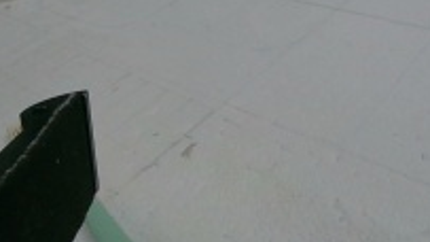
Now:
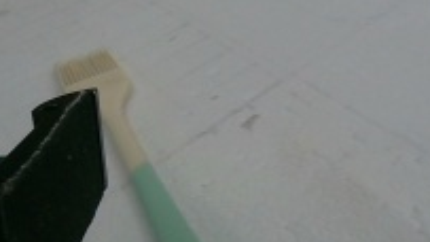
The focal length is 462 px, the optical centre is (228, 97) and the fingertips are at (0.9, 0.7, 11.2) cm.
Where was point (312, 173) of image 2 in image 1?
[246, 184]
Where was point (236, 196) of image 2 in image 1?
[179, 216]
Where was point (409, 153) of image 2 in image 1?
[330, 154]
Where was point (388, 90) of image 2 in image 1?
[310, 102]
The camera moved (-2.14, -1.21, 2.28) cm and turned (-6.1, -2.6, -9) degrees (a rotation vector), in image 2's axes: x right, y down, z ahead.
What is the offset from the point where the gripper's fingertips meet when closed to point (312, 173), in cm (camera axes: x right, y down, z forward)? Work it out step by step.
Match in image 1: (246, 184)
Lens distortion: small
Without the rotation = (246, 184) rotated by (6.1, 2.6, 9) degrees = (257, 138)
Parallax in x = 257 - 312 = -55 px
Pixels from centre = 257 - 228 = 29 px
Depth = (focal length × move right - pixels from centre × move ahead) / parallax = (462 × (-2.14) - 29 × 2.28) / (-55) = (-988.68 - 66.12) / (-55) = -1054.8 / (-55) = 19.2 cm
Right of the camera = (x - centre x) × depth / focal length = (312 - 228) × 19.2 / 462 = 3.5 cm
Down from the camera = (y - centre y) × depth / focal length = (173 - 97) × 19.2 / 462 = 3.2 cm
Offset = (right, down, depth) - fingertips = (3.5, 3.2, 19.2) - (0.9, 0.7, 11.2) = (2.6, 2.5, 8.0) cm
Would closing now pinch that exact spot? no
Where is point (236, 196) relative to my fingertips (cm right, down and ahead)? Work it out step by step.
Match in image 1: (179, 216)
Lens distortion: small
Without the rotation = (179, 216) rotated by (6.1, 2.6, 9) degrees = (187, 157)
Parallax in x = 187 - 236 = -49 px
Pixels from centre = 187 - 228 = -41 px
Depth = (focal length × move right - pixels from centre × move ahead) / parallax = (462 × (-2.14) - (-41) × 2.28) / (-49) = (-988.68 - (-93.48)) / (-49) = -895.2 / (-49) = 18.3 cm
Right of the camera = (x - centre x) × depth / focal length = (236 - 228) × 18.3 / 462 = 0.3 cm
Down from the camera = (y - centre y) × depth / focal length = (196 - 97) × 18.3 / 462 = 3.9 cm
Offset = (right, down, depth) - fingertips = (0.3, 3.9, 18.3) - (0.9, 0.7, 11.2) = (-0.6, 3.2, 7.1) cm
Would closing now pinch that exact spot? no
